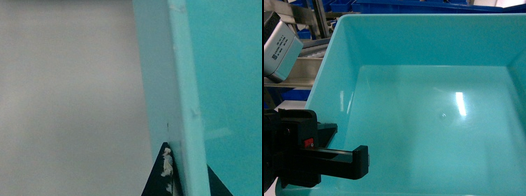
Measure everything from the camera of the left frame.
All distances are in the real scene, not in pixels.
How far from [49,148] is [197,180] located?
257 millimetres

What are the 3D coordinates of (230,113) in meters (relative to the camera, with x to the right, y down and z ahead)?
(0.058, 0.009, 0.162)

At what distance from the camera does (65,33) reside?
375 mm

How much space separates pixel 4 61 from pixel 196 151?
1.102 feet

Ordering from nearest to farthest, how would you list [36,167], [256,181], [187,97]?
1. [187,97]
2. [256,181]
3. [36,167]

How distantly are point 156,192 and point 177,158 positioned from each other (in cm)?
1.2

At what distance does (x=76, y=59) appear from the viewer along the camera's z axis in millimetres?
355

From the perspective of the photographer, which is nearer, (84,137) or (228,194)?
(228,194)

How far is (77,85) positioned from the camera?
33.6 cm

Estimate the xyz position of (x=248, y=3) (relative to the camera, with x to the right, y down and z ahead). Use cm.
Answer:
(7.3, -5.9, 16.8)

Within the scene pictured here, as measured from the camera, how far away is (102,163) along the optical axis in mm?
294

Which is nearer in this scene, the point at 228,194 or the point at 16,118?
the point at 228,194

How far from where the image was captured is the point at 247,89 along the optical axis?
0.539ft

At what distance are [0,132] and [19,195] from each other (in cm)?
7.0

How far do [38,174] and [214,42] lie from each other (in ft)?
0.713

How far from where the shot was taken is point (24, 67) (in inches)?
13.71

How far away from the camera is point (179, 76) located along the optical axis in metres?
0.061

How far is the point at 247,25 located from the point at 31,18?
1.002ft

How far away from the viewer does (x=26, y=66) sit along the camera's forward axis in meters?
0.348

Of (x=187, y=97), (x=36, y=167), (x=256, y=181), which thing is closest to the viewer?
(x=187, y=97)

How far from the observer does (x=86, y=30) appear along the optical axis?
37.9 cm

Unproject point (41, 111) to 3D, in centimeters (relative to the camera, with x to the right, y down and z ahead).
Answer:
(-9.9, 1.4, 32.1)
